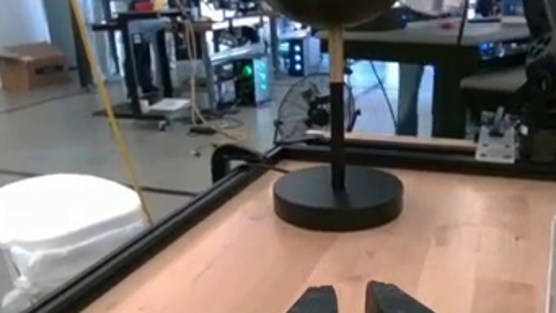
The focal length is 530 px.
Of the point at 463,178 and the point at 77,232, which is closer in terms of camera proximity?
the point at 463,178

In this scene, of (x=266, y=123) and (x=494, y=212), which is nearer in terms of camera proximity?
(x=494, y=212)

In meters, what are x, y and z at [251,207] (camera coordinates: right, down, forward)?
(-0.031, 0.064, 0.645)

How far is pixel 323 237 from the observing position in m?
0.555

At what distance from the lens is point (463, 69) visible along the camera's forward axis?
109.5 centimetres

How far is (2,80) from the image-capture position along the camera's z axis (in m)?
5.873

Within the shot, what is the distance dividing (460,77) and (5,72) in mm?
5808

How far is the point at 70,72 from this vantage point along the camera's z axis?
19.948 ft

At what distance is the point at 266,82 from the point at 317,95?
128.4 centimetres

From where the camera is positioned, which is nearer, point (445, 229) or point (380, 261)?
point (380, 261)

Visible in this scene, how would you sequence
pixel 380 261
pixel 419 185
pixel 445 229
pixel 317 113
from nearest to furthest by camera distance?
pixel 380 261 < pixel 445 229 < pixel 419 185 < pixel 317 113

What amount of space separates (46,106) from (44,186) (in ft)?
13.800

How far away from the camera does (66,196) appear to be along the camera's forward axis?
1.397 m

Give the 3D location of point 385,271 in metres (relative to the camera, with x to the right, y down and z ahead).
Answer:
(0.100, 0.107, 0.479)

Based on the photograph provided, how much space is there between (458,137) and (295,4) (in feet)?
2.263

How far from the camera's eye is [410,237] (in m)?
0.545

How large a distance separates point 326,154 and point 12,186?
1.072 meters

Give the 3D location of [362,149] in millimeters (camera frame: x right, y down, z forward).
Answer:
(132, -10, 817)

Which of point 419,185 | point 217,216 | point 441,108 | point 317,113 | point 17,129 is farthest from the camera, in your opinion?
point 17,129

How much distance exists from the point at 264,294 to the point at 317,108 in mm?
3108

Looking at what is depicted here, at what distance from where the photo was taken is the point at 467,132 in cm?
109.0

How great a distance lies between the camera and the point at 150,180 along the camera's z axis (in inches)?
124.58

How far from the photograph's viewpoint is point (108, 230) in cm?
125.7
